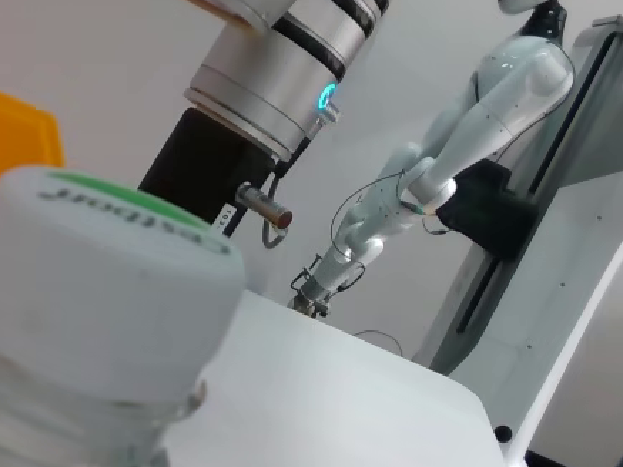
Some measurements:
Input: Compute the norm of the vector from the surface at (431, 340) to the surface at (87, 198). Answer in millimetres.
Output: 2009 mm
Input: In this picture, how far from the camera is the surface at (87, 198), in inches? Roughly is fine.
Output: 4 in
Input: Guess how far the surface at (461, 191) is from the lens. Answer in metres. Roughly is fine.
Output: 1.92 m
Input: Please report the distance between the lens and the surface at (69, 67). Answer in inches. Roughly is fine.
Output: 30 in
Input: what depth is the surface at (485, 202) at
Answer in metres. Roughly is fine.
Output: 1.92 m
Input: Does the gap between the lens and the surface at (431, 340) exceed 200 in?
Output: no
